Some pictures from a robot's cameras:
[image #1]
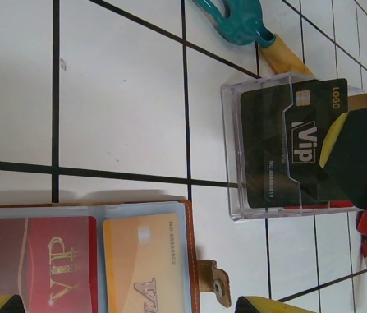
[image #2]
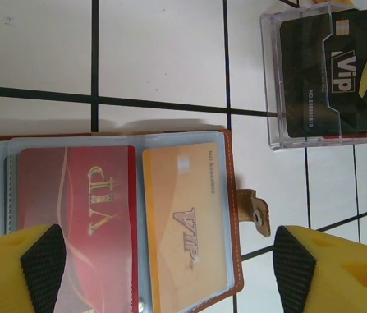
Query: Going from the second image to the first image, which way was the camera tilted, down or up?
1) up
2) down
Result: 1
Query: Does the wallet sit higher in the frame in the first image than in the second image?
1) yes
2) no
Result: 2
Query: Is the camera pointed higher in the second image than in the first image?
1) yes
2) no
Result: 2
